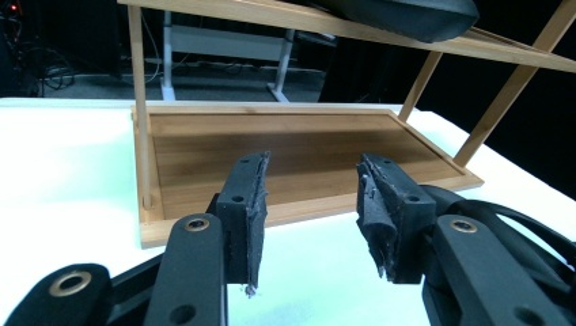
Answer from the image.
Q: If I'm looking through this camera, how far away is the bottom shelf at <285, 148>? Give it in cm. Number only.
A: 39.8
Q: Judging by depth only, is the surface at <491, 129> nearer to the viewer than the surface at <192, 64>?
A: Yes
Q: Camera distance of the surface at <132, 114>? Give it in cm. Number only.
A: 39.1
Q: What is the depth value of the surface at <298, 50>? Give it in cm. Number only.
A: 257.5
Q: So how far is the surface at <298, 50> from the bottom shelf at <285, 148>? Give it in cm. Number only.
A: 238.2
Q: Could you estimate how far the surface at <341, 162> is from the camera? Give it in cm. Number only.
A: 40.3
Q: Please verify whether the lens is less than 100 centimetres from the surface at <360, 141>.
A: Yes
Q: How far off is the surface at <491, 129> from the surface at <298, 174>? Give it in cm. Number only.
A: 29.1
